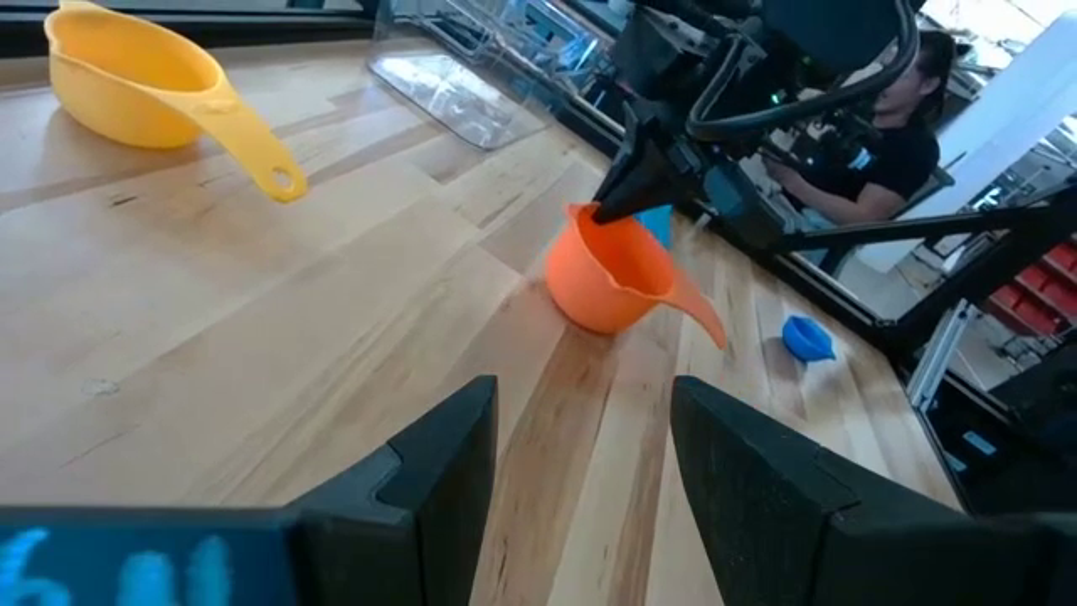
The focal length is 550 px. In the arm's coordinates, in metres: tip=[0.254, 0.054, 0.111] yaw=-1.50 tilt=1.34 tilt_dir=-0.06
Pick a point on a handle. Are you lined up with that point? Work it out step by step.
Handle: at (214, 108)
Spot straight below the gripper: below the image
Error right in the image ≈ -0.154 m
Error up in the image ≈ 0.197 m
Image right, in the arm's axes = (cos(yaw), sin(yaw)) = (cos(-1.50), sin(-1.50)) = (0.071, -0.997)
Image up, in the arm's axes = (-sin(yaw), cos(yaw)) = (0.997, 0.071)
Move = error right × image right + error up × image up = -0.154 × (0.071, -0.997) + 0.197 × (0.997, 0.071) = (0.185, 0.168) m
Goal = tip + move = (0.254, 0.054) + (0.185, 0.168) = (0.439, 0.222) m
Distance to move = √(0.185² + 0.168²) = 0.250 m
Lined up (within 0.02 m)? 0.250 ≥ 0.02, so no
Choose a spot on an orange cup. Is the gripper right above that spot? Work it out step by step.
Orange cup: at (603, 276)
Spot straight below the gripper: below the image
Error right in the image ≈ 0.076 m
Error up in the image ≈ 0.218 m
Image right, in the arm's axes = (cos(yaw), sin(yaw)) = (cos(-1.50), sin(-1.50)) = (0.071, -0.997)
Image up, in the arm's axes = (-sin(yaw), cos(yaw)) = (0.997, 0.071)
Move = error right × image right + error up × image up = 0.076 × (0.071, -0.997) + 0.218 × (0.997, 0.071) = (0.223, -0.060) m
Goal = tip + move = (0.254, 0.054) + (0.223, -0.060) = (0.477, -0.006) m
Distance to move = √(0.223² + (-0.060)²) = 0.231 m
Lined up (within 0.02 m)? 0.231 ≥ 0.02, so no
